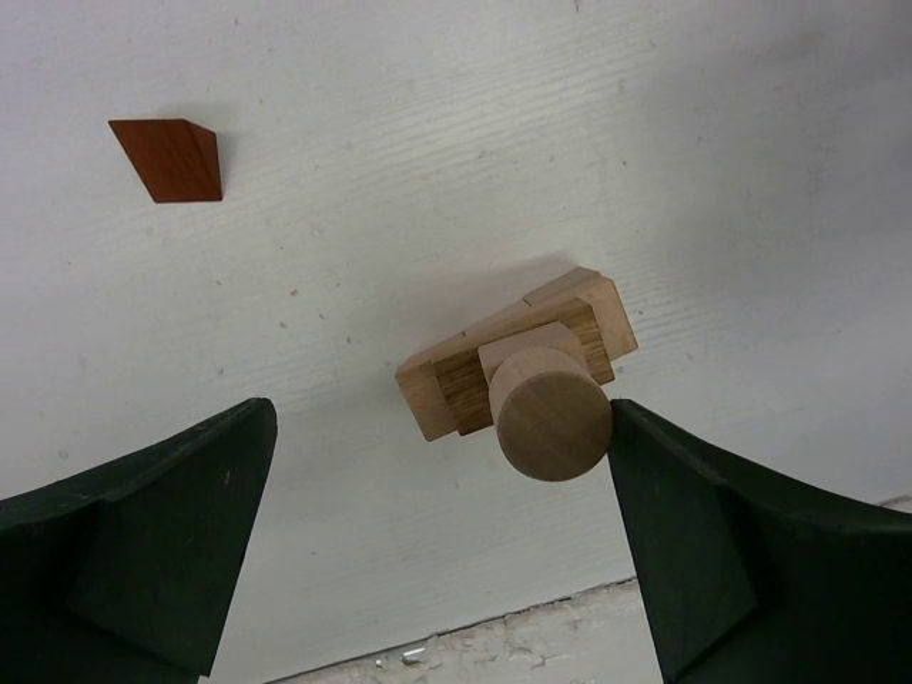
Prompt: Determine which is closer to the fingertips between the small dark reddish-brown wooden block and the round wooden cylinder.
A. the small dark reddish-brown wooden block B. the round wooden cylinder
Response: B.

